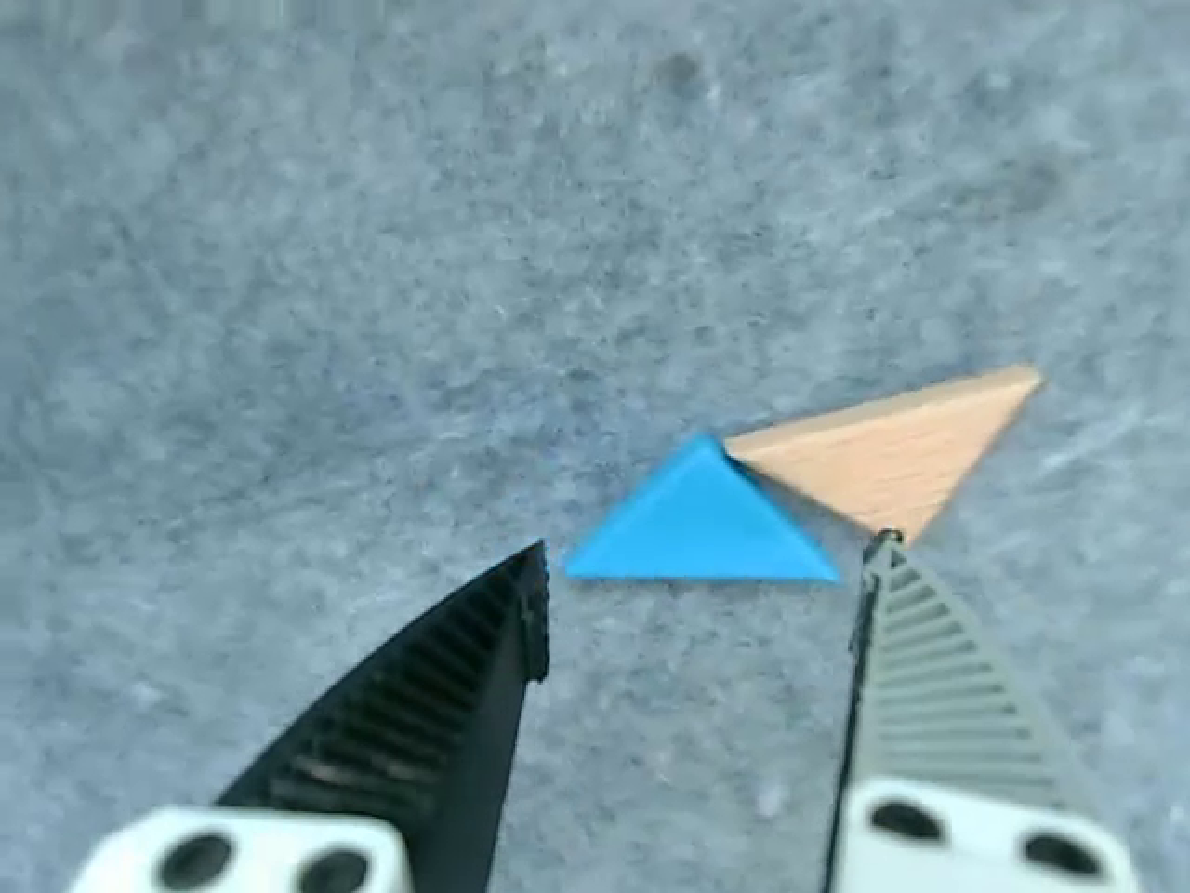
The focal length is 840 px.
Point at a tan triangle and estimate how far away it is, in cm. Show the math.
Pixel: (885, 460)
Edges: (880, 401), (914, 536)
Apparent span = √((914 - 880)² + (536 - 401)²) = 139 px
Actual span ≈ 2.3 cm
Distance = focal length × actual span / apparent span = 840 × 2.3 / 139 = 13.9 cm
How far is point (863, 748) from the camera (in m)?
0.083
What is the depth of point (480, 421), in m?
0.146
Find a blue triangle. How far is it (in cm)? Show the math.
Pixel: (696, 521)
Edges: (703, 579), (705, 436)
Apparent span = √((705 - 703)² + (579 - 436)²) = 143 px
Actual span ≈ 2.4 cm
Distance = focal length × actual span / apparent span = 840 × 2.4 / 143 = 14.1 cm
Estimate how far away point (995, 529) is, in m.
0.145
